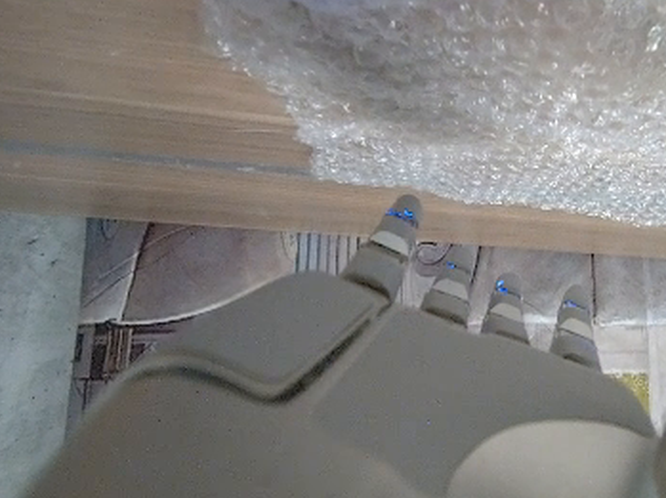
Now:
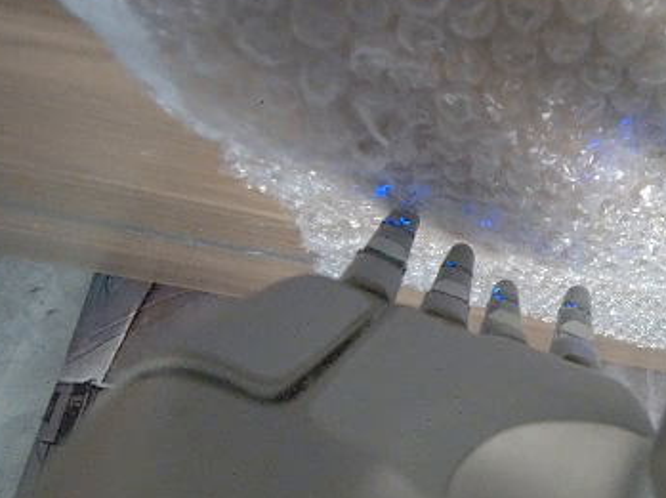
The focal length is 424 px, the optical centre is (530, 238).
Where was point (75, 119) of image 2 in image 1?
[34, 17]
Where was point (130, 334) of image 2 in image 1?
[138, 274]
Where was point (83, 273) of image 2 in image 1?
[75, 221]
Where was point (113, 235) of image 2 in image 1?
[98, 167]
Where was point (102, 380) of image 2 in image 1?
[121, 319]
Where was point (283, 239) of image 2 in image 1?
[276, 147]
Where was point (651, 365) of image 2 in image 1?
[647, 253]
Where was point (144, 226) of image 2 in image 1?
[128, 151]
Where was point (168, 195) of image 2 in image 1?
[148, 107]
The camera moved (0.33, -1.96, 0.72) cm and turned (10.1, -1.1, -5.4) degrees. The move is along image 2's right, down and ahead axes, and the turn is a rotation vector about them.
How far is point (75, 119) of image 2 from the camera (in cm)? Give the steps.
Match in image 1: (34, 17)
Lens distortion: small, but non-square pixels can throw off triangulation
Depth: about 15.6 cm
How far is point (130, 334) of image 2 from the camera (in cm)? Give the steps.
Match in image 1: (138, 274)
Lens distortion: small, but non-square pixels can throw off triangulation
Depth: about 49.0 cm
